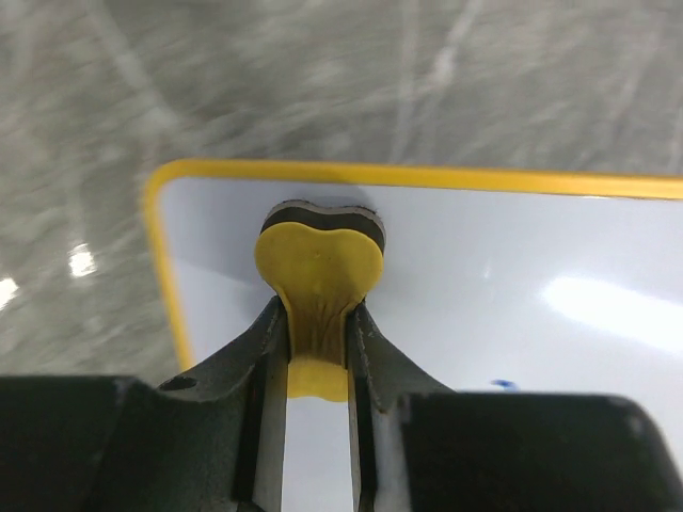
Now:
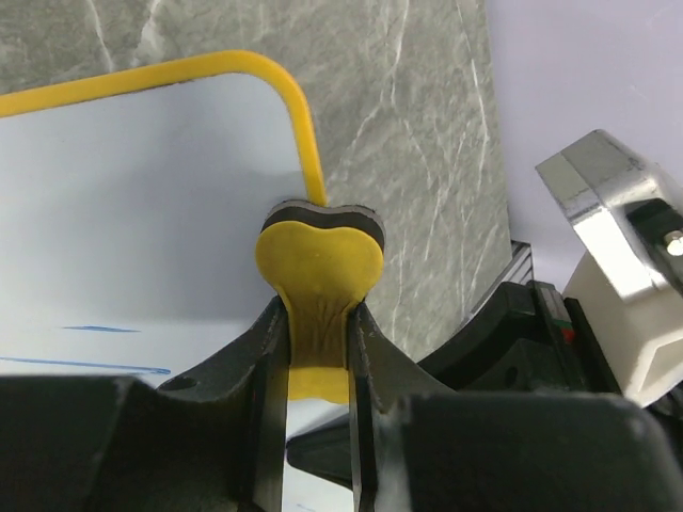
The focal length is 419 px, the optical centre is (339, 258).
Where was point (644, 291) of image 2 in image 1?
out of view
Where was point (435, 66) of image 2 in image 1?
[652, 109]
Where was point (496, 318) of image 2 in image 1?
moved
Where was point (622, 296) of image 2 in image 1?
out of view
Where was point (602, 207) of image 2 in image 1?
out of view
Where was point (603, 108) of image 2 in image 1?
out of view
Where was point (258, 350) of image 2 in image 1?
on the gripper
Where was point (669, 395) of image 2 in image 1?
out of view
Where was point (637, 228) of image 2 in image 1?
out of view
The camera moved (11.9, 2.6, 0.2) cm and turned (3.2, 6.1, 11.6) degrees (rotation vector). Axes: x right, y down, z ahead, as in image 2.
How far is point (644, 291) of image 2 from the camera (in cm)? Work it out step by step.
Match in image 1: out of view, so can't triangulate
Depth by eye ≈ 11.7 cm
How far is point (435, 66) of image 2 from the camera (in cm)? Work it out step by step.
Match in image 1: (652, 109)
Lens distortion: small
Corrected for the turn = (652, 109) rotated by (-3.2, -6.1, -11.6) degrees = (552, 93)
Disparity in x = 552 - 435 = 117 px
Pixels from centre = 552 - 339 = 213 px
Depth = (focal length · move right - pixels from centre · move ahead) / disparity = (419 · 11.9 - 213 · 0.2) / 117 = (4986.1 - 42.6) / 117 = 4943.5 / 117 = 42.3 cm
